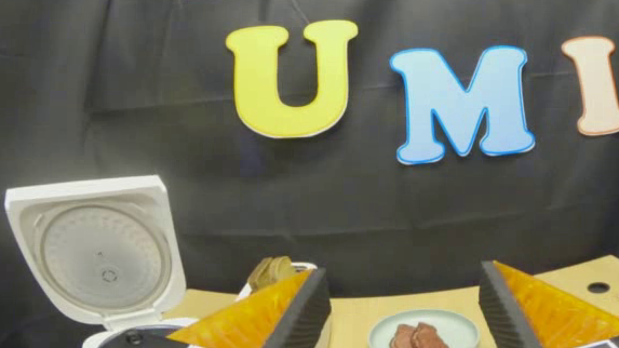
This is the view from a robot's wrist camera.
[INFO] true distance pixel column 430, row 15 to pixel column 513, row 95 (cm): 33
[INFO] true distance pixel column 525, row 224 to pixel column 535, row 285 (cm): 82
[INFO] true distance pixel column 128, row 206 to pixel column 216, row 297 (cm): 62
